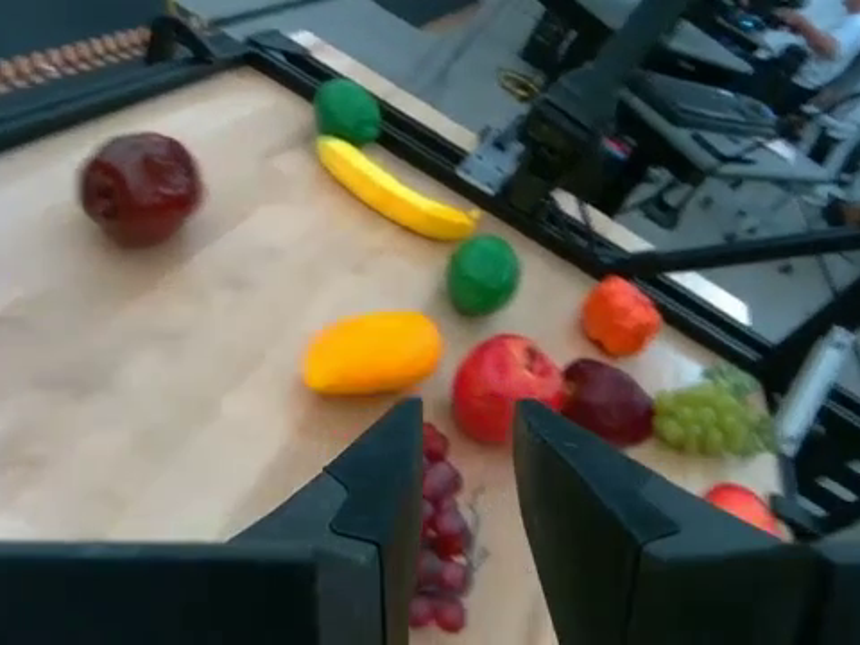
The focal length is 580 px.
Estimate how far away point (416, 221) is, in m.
0.575
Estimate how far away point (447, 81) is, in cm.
318.8
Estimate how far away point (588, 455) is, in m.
0.079
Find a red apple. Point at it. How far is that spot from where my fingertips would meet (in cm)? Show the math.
Where the fingertips would meet: pixel (467, 429), depth ≈ 11.0 cm
Red apple: pixel (506, 373), depth ≈ 40.0 cm
Ahead = object depth − fingertip depth = 40.0 − 11.0 = 29.0 cm
Right of the fingertips ≈ 5.4 cm
Down from the fingertips ≈ 1.2 cm
Straight-line distance = √(ahead² + right² + down²) = √(29.0² + 5.4² + 1.2²) = 29.5 cm
